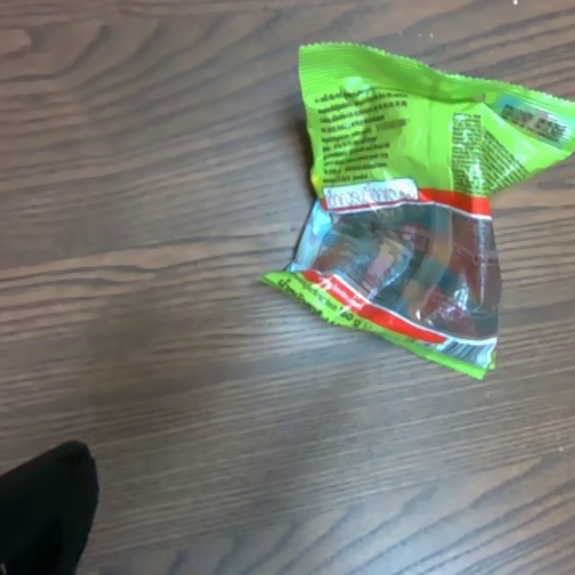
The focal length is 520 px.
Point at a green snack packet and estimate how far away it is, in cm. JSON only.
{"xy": [428, 136], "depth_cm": 24.7}
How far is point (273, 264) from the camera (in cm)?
28.8
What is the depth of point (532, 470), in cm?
31.1
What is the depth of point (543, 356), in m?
0.315
